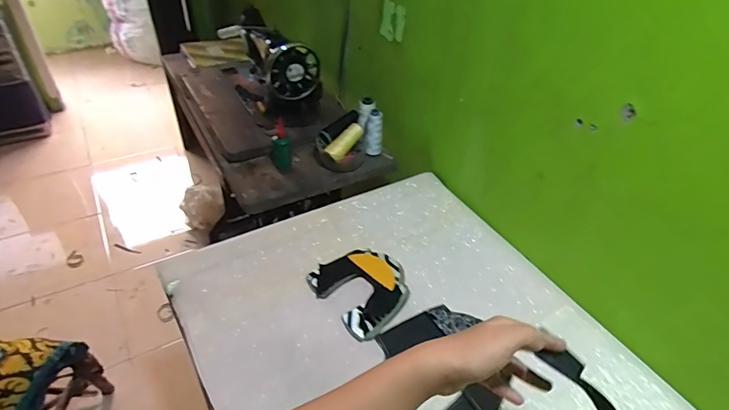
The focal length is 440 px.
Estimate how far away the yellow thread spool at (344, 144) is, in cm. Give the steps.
Edge pixels: (330, 156), (361, 126)
Physical span ≈ 10.4 cm
Span in the image = √((361 − 330)² + (156 − 126)²) = 43 px
Distance = focal length × physical span ÷ span in the image = 440 × 10.4 ÷ 43 = 106.4 cm
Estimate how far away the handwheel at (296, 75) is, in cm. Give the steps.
Edge pixels: (293, 42), (293, 101)
Physical span ≈ 14.1 cm
Span in the image = 101 − 42 = 59 px
Distance = focal length × physical span ÷ span in the image = 440 × 14.1 ÷ 59 = 105.2 cm
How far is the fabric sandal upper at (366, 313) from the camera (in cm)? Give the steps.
Edge pixels: (319, 265), (380, 332)
Physical span ≈ 15.9 cm
Span in the image = √((380 − 319)² + (332 − 265)²) = 91 px
Distance = focal length × physical span ÷ span in the image = 440 × 15.9 ÷ 91 = 76.9 cm
